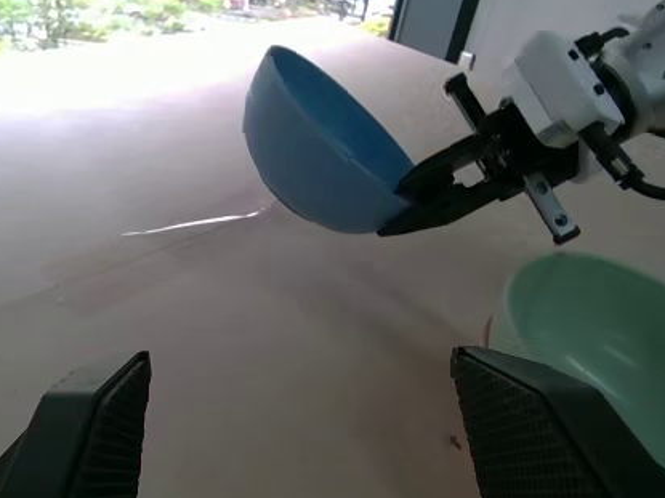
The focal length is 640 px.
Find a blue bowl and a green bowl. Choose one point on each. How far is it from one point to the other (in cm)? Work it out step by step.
Blue bowl: at (326, 156), depth ~ 31.3 cm
Green bowl: at (588, 316), depth ~ 31.8 cm
Offset across the image ~ 15.6 cm
Depth offset = 31.8 - 31.3 = 0.5 cm
Total distance = sqrt(offset across the image**2 + depth offset**2) = sqrt(15.6**2 + 0.5**2) = 15.6 cm
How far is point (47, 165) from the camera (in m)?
0.472
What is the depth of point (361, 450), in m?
0.281
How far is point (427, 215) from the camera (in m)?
0.332
